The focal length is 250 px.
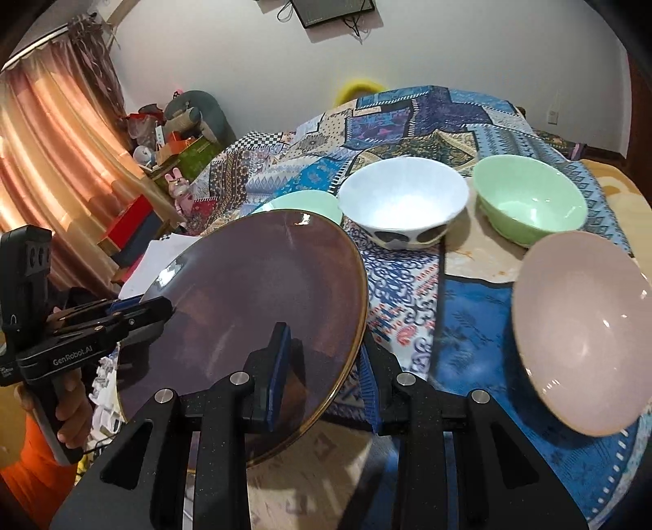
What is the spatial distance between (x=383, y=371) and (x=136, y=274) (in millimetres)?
851

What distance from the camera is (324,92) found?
1.159 meters

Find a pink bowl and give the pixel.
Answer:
(583, 334)

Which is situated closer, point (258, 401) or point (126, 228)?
point (258, 401)

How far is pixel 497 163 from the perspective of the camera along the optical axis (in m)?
0.218

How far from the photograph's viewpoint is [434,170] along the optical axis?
0.253m

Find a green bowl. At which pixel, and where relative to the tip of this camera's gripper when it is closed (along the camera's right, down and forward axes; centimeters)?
(530,200), offset (25.0, -12.0, 8.2)

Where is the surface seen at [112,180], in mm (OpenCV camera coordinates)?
(-1331, -585, 1138)

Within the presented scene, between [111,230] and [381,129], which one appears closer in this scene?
[381,129]

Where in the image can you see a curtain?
(53, 163)

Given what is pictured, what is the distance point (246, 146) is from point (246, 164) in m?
0.080

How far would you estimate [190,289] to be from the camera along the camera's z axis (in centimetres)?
19.0

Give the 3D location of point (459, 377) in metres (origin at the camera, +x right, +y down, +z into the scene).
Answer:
(0.095, 0.071, 0.140)

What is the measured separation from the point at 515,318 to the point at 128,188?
1.845 m

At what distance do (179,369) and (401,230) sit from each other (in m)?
0.200

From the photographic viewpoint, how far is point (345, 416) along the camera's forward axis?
15.2cm

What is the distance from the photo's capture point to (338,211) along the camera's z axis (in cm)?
32.2

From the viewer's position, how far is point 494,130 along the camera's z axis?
34.4cm

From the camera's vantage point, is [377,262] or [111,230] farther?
[111,230]

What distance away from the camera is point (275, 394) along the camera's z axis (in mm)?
76
